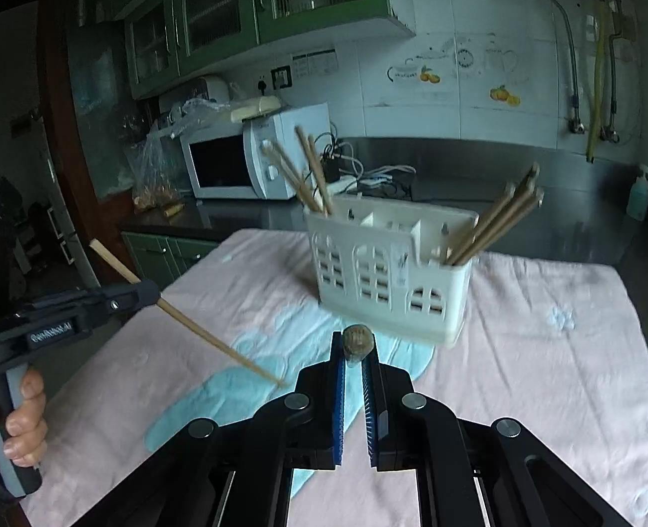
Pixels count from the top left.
**Question:** Pixel [478, 38] is how far from the camera, in centimetres? Roughly is fine.
**Answer:** Roughly 66 centimetres from the viewpoint.

**Question:** Say the depth of pixel [257, 195]. Report lengths in centimetres. Roughly is fine.
**Answer:** I'd estimate 90 centimetres.

**Question:** Which has more distance from the camera: pixel [232, 347] or pixel [477, 239]?
**Answer:** Pixel [232, 347].

**Question:** In this picture, how far from the camera is pixel [308, 214], in centimetres? Roughly is fine.
**Answer:** Estimated at 35 centimetres.

**Question:** Find the depth of pixel [294, 175]. Report lengths in centimetres. Roughly is fine.
**Answer:** Close to 32 centimetres.

